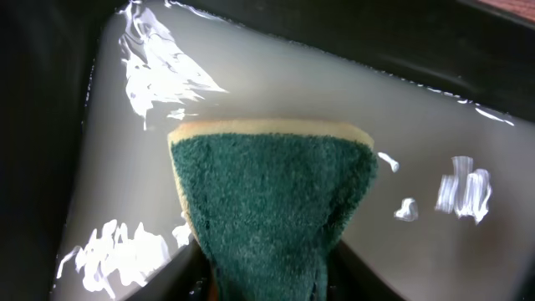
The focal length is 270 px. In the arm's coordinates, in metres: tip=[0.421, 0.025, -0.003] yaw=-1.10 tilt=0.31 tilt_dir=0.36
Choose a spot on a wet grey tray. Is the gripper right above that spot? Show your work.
Wet grey tray: at (276, 92)
Where the gripper would land: (265, 247)
Error right in the picture ≈ 0.004 m
Error up in the picture ≈ 0.053 m
Picture right, in the arm's axes = (cos(yaw), sin(yaw)) = (cos(-1.10), sin(-1.10)) = (0.454, -0.891)
Picture up, in the arm's axes = (-sin(yaw), cos(yaw)) = (0.891, 0.454)
Move = error right × picture right + error up × picture up = 0.004 × (0.454, -0.891) + 0.053 × (0.891, 0.454) = (0.049, 0.020) m
New position = tip + move = (0.421, 0.025) + (0.049, 0.020) = (0.470, 0.045) m
Length of the move = √(0.049² + 0.020²) = 0.053 m
Lined up (within 0.02 m)? 0.053 ≥ 0.02, so no
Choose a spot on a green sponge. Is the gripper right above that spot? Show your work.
Green sponge: at (272, 201)
Where the gripper would land: (265, 247)
Error right in the picture ≈ 0.001 m
Error up in the picture ≈ 0.024 m
Picture right, in the arm's axes = (cos(yaw), sin(yaw)) = (cos(-1.10), sin(-1.10)) = (0.454, -0.891)
Picture up, in the arm's axes = (-sin(yaw), cos(yaw)) = (0.891, 0.454)
Move = error right × picture right + error up × picture up = 0.001 × (0.454, -0.891) + 0.024 × (0.891, 0.454) = (0.022, 0.010) m
New position = tip + move = (0.421, 0.025) + (0.022, 0.010) = (0.443, 0.035) m
Length of the move = √(0.022² + 0.010²) = 0.024 m
Lined up (within 0.02 m)? 0.024 ≥ 0.02, so no
